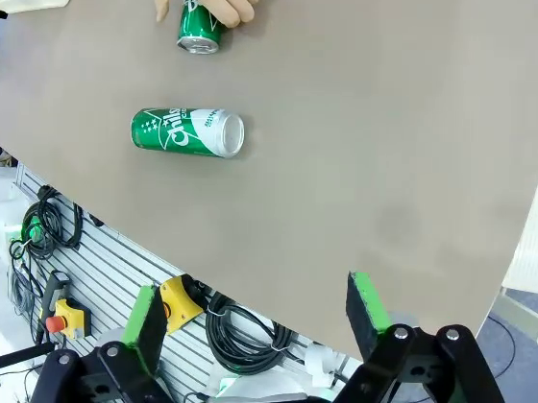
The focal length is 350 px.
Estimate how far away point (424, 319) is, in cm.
29.9
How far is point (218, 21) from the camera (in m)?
0.374
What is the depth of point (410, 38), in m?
0.310
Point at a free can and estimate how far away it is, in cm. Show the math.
Location: (187, 130)
Edges: (187, 153), (188, 108)
Apparent span = sqrt((188 - 187)^2 + (153 - 108)^2) = 45 px
Real span: about 5.0 cm
Distance = focal length * real span / apparent span = 350 * 5.0 / 45 = 38.9 cm
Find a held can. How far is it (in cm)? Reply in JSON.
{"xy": [197, 31], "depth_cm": 36.2}
